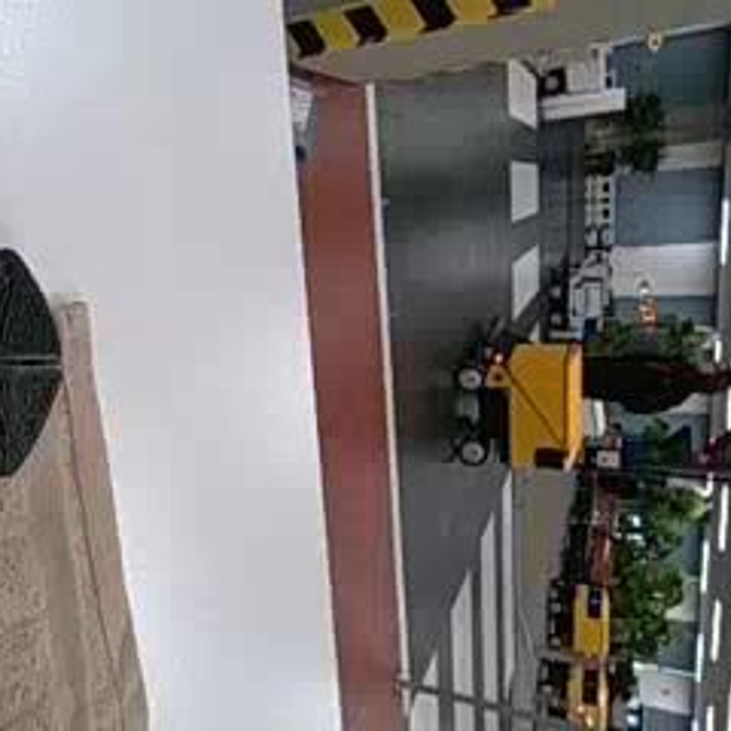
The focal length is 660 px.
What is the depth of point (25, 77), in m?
0.21
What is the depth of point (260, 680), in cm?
36.0
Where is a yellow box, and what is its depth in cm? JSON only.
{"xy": [546, 406], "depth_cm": 402.6}
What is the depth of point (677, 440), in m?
5.96
